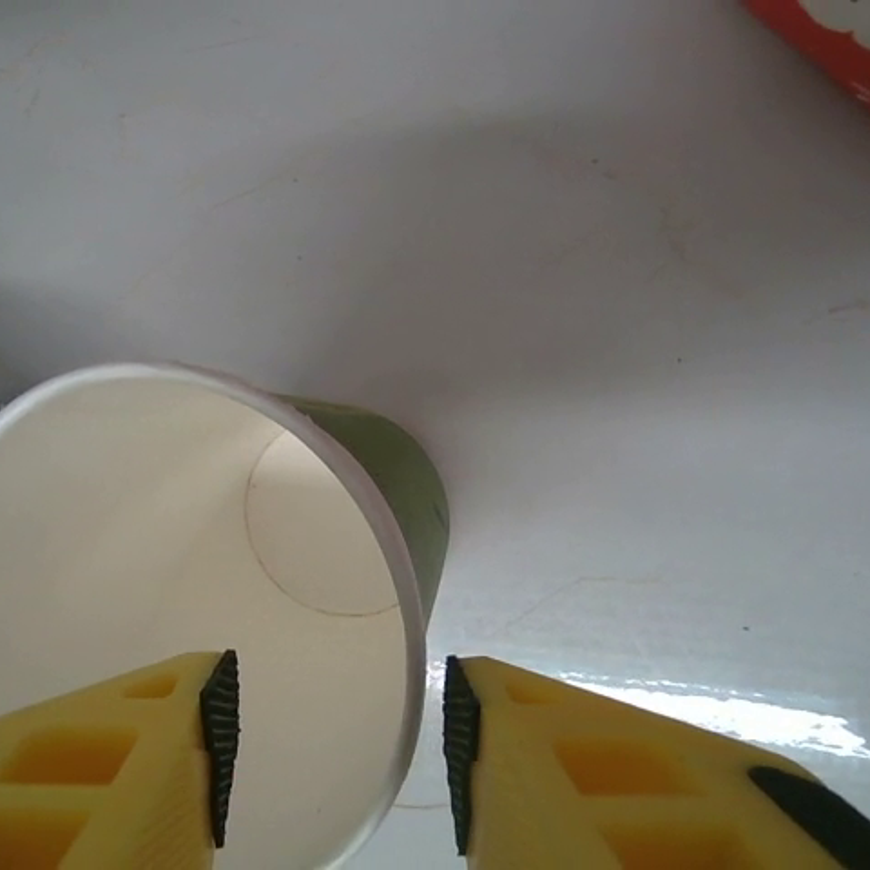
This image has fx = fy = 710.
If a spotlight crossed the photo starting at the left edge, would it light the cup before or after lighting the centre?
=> Before
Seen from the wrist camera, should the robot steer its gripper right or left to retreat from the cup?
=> Right
